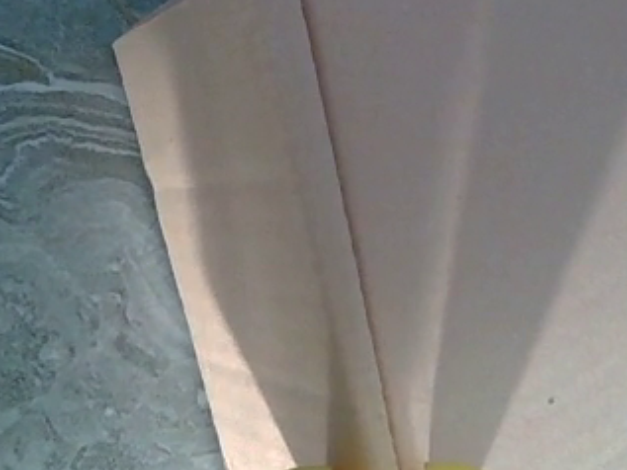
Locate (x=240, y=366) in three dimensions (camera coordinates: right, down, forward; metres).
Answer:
(-0.010, 0.018, 0.106)

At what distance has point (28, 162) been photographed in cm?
10.5

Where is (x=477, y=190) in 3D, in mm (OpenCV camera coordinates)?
(20, -5, 94)

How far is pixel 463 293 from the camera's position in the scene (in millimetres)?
93

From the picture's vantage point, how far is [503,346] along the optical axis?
0.097m

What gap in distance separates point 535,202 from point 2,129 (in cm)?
7.0

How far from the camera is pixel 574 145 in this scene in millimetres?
105

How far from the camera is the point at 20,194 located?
0.341 ft

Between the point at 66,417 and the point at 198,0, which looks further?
the point at 66,417

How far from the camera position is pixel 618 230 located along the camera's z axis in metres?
0.110

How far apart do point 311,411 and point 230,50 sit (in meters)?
0.043

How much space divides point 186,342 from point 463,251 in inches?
1.87

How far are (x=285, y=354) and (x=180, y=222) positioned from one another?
2.6cm

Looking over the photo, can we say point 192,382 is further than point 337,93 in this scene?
Yes

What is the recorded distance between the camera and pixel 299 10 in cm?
8.0

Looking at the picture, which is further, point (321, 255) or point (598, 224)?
point (598, 224)

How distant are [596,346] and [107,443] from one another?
0.070m

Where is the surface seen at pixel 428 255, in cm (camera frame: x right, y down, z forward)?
(1.3, 0.2, 8.9)

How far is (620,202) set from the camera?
0.363ft

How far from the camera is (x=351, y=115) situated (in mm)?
83
